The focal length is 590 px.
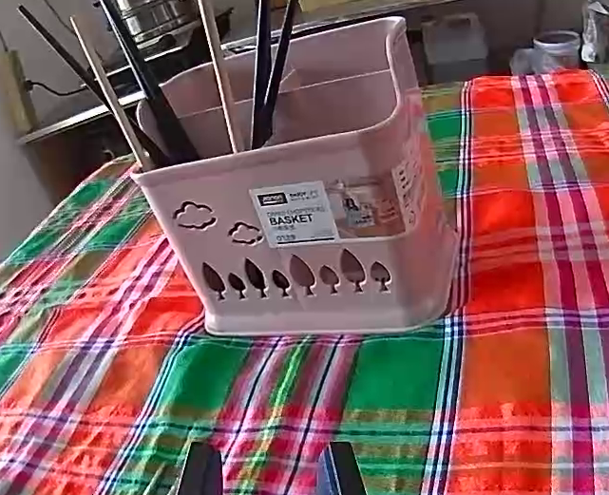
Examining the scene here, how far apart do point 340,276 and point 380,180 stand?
63 mm

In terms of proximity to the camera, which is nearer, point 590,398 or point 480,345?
point 590,398

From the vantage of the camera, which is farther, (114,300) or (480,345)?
(114,300)

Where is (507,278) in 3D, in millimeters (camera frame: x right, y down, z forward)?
(110, 15, 304)

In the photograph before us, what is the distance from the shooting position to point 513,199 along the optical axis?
0.37 m

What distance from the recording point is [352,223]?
27.8 cm

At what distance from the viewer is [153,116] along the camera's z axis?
0.33 meters

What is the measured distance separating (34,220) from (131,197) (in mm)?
1080

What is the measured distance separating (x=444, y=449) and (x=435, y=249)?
112 mm

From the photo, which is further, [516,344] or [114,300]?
[114,300]

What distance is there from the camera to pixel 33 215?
60.27 inches

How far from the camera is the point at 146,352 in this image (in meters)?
0.34

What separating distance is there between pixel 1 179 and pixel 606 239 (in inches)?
59.39

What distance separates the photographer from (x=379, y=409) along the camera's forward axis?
0.26m

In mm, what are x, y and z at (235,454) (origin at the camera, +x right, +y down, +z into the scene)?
(-32, 96, 259)

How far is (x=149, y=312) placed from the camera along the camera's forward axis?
388 mm

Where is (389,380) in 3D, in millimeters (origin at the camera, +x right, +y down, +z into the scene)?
(41, 63, 272)

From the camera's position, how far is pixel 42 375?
0.36 metres

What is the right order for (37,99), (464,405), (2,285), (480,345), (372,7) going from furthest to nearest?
(37,99), (372,7), (2,285), (480,345), (464,405)

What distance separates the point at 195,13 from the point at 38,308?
47.55 inches

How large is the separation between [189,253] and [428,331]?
13.8 centimetres

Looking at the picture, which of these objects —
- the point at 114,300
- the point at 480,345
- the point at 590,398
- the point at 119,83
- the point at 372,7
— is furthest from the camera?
the point at 119,83

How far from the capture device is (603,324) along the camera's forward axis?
253 mm
